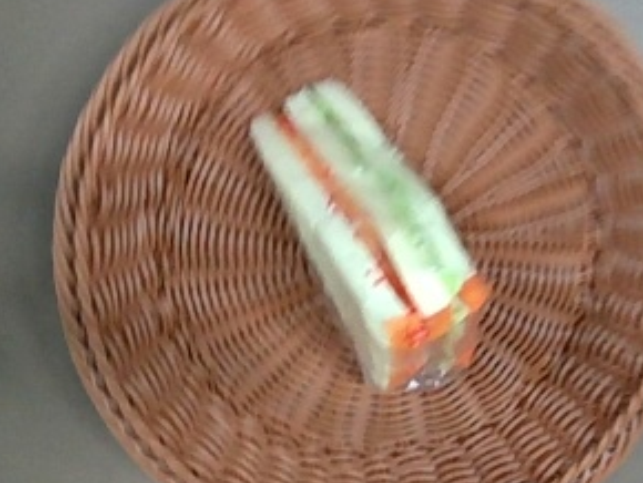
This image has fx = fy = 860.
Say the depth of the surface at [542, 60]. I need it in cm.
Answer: 39.4 centimetres
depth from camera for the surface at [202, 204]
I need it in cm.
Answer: 42.4 centimetres
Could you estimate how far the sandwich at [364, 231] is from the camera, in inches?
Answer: 13.0 inches
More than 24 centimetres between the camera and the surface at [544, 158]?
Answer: yes
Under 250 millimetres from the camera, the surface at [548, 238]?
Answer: no
